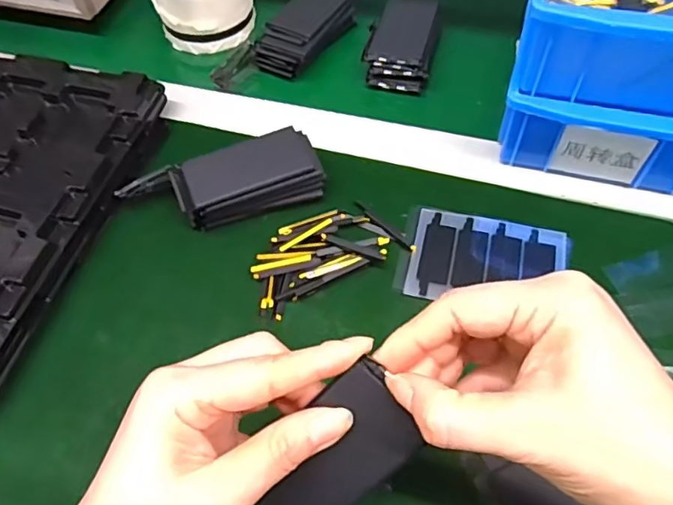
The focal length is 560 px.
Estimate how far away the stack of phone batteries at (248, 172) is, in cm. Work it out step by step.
Edge pixels: (177, 200), (319, 159)
Real size ≈ 10.4 cm
Apparent size = √((319 - 177)² + (200 - 159)²) = 148 px
Depth = focal length × real size / apparent size = 560 × 10.4 / 148 = 39.4 cm
